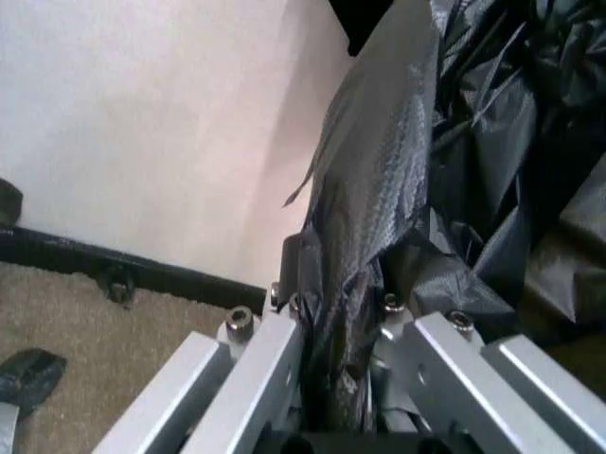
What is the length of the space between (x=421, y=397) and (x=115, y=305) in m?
0.485

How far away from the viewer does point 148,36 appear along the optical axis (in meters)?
0.302

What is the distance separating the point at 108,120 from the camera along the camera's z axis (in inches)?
13.45

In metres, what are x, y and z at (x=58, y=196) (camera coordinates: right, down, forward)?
(-0.308, -0.032, 0.383)

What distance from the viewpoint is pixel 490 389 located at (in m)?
0.064

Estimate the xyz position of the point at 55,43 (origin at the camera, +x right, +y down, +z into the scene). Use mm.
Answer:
(-239, -135, 294)

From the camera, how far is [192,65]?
0.324 metres

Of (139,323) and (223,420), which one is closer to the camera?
(223,420)

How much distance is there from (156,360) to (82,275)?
5.70 inches

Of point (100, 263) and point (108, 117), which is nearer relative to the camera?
point (108, 117)

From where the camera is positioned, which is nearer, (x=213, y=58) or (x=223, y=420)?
(x=223, y=420)

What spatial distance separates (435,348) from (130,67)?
0.353 m

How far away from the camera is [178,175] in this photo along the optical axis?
0.394 meters

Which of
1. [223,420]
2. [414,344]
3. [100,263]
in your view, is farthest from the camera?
[100,263]

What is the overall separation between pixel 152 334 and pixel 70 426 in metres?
0.126

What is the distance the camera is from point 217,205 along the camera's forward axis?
430 millimetres

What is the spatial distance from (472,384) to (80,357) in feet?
1.570

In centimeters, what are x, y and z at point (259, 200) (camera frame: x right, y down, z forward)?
(-5.9, -3.1, 43.6)

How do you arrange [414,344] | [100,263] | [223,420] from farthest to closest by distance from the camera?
1. [100,263]
2. [414,344]
3. [223,420]

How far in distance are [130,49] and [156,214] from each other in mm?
170

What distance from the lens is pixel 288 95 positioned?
0.357 m

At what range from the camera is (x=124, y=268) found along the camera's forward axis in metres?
0.454

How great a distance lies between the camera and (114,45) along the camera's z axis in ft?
0.991
